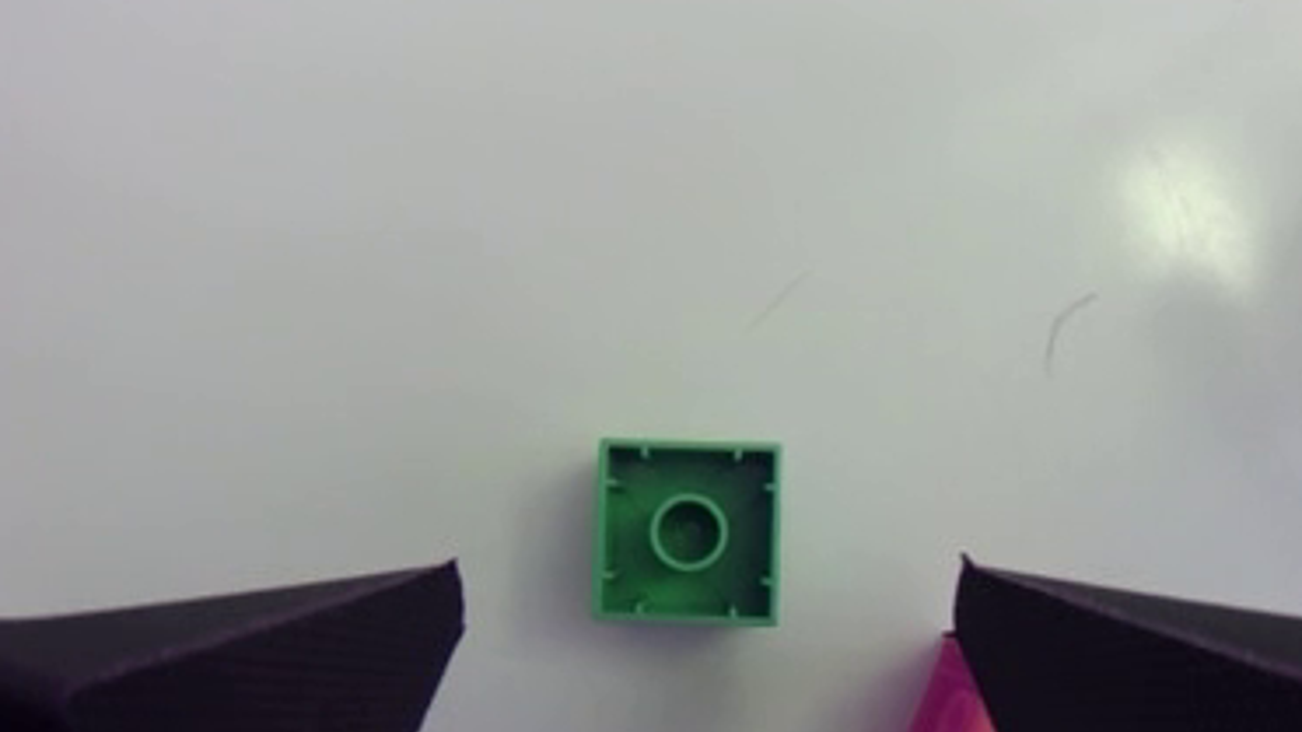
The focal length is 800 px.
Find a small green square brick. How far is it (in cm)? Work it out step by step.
Pixel: (687, 492)
Edge pixels: (684, 620), (690, 441)
Apparent size = √((690 - 684)² + (620 - 441)²) = 179 px
Physical size ≈ 3.2 cm
Distance from the camera = focal length · physical size / apparent size = 800 · 3.2 / 179 = 14.3 cm
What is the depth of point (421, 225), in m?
0.168
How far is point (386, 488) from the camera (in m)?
0.157
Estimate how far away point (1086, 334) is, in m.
0.161
